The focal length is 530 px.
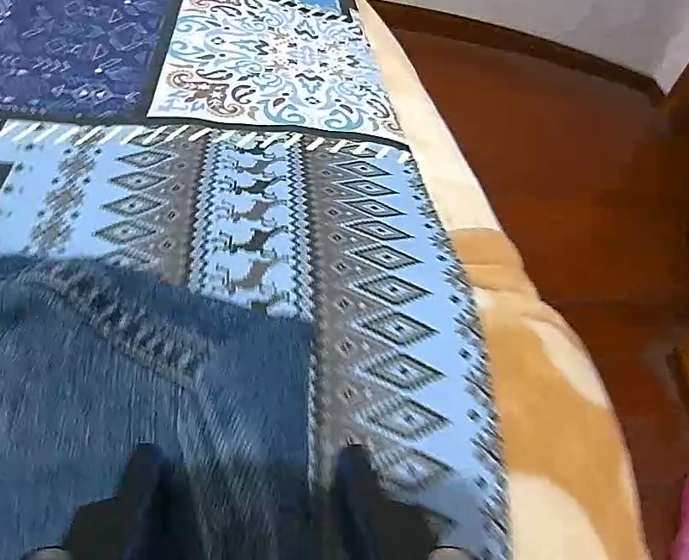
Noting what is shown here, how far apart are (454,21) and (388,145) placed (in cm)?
138.2

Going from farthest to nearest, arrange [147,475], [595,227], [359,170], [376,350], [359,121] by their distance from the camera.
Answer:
1. [595,227]
2. [359,121]
3. [359,170]
4. [376,350]
5. [147,475]

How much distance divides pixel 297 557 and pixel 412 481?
0.03 metres

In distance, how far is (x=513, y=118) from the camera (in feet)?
4.06

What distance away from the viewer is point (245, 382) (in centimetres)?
12.3

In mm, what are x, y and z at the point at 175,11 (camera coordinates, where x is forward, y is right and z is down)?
(261, -87, -153)

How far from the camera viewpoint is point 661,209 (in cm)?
121.5

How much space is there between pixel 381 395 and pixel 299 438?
1.00 inches

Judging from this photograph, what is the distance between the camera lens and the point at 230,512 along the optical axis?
10.1 centimetres

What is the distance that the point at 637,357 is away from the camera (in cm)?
91.8

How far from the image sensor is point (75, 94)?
0.20 m

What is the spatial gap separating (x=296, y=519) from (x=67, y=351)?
0.216ft

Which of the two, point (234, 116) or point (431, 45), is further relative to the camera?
point (431, 45)

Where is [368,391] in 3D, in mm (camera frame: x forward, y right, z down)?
(132, 6, 28)

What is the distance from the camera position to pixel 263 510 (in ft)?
0.34

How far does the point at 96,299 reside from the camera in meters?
0.12

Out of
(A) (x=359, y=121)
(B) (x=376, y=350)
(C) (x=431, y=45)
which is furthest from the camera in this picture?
(C) (x=431, y=45)

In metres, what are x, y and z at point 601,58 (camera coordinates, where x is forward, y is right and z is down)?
(1.576, 0.914, -0.766)

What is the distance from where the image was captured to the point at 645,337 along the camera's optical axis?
95.2 cm

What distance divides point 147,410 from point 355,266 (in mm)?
76

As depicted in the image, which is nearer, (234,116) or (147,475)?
(147,475)

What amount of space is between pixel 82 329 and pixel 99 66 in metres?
0.16

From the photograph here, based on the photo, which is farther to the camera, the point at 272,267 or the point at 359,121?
the point at 359,121
